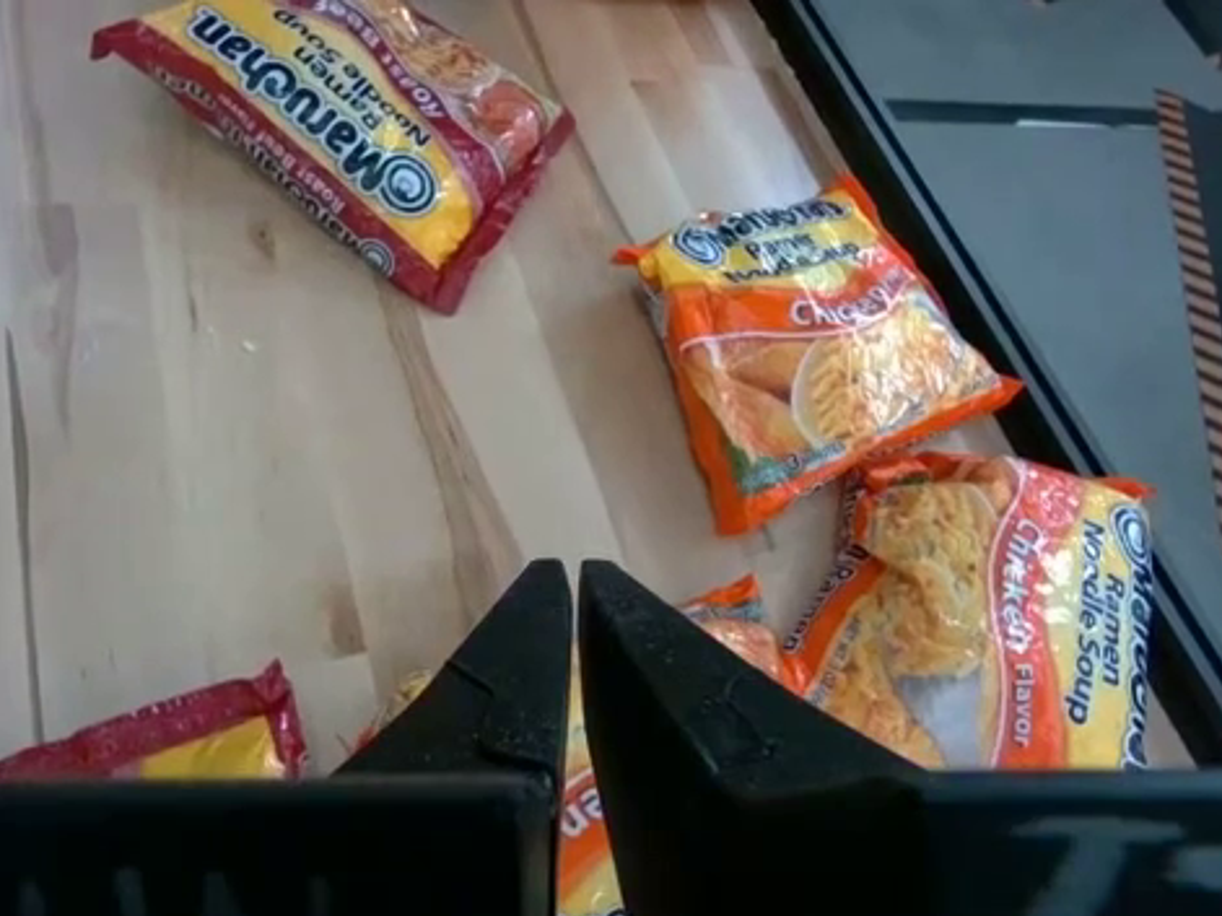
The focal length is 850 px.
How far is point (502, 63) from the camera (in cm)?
37.6
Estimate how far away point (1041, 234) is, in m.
1.82
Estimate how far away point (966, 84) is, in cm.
203.6
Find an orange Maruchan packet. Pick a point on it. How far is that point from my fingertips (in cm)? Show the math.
Where the fingertips would meet: pixel (587, 612), depth ≈ 10.9 cm
Orange Maruchan packet: pixel (828, 372), depth ≈ 28.8 cm
Ahead = object depth − fingertip depth = 28.8 − 10.9 = 17.9 cm
Right of the fingertips ≈ 10.0 cm
Down from the fingertips ≈ -5.1 cm
Distance = √(ahead² + right² + down²) = √(17.9² + 10.0² + (-5.1)²) = 21.1 cm
